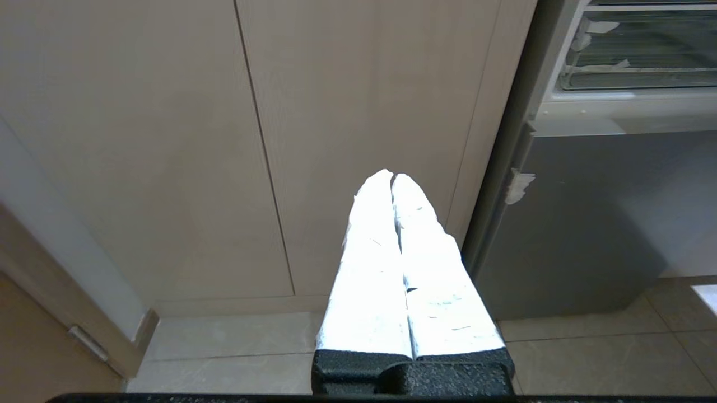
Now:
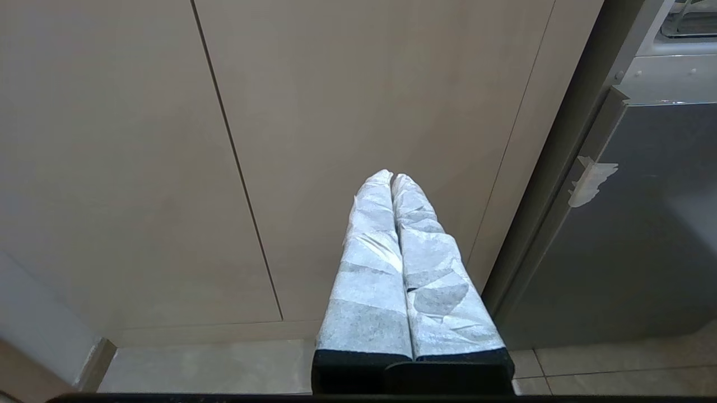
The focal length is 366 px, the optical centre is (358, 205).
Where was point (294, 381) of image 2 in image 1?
[303, 343]
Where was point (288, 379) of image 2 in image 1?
[298, 342]
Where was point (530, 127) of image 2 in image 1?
[477, 147]
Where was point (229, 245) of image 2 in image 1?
[257, 232]
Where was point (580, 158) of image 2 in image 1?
[512, 168]
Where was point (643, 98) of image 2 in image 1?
[546, 130]
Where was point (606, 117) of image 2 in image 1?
[524, 142]
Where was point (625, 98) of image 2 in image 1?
[532, 131]
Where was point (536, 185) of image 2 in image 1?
[487, 188]
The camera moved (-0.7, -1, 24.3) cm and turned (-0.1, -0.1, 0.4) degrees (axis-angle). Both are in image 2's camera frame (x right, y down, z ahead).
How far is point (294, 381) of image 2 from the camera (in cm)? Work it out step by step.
Same point in image 1: (303, 343)
Lens distortion: small
Corrected for the turn = (303, 343) rotated by (0.1, 0.1, -0.4) degrees = (305, 343)
Parallax in y = 343 − 381 = -38 px
Pixels from centre = 343 − 205 = 138 px
Depth = (focal length × move down − pixels from centre × move ahead) ÷ parallax = (366 × (-1) − 138 × 24.3) ÷ (-38) = (-366 − 3353.4) ÷ (-38) = -3719.4 ÷ (-38) = 97.9 cm
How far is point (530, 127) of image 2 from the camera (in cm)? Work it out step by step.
Same point in image 1: (477, 147)
Lens distortion: small
Corrected for the turn = (477, 147) rotated by (0.1, 0.1, -0.4) degrees = (477, 145)
Parallax in x = 477 − 530 = -53 px
Pixels from centre = 477 − 358 = 119 px
Depth = (focal length × move right − pixels from centre × move ahead) ÷ parallax = (366 × (-0.7) − 119 × 24.3) ÷ (-53) = (-256.2 − 2891.7) ÷ (-53) = -3147.9 ÷ (-53) = 59.4 cm
